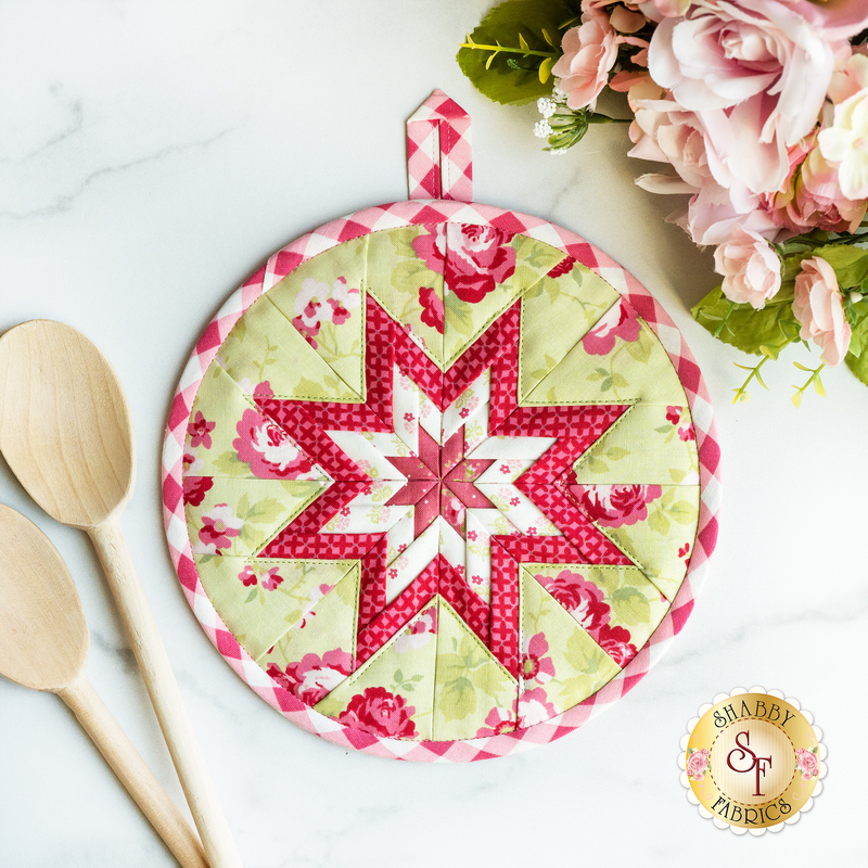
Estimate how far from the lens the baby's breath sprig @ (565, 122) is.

37.8cm from the camera.

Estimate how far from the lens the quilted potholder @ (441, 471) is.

39.5cm from the camera.

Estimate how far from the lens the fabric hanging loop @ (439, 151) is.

40.2cm from the camera.

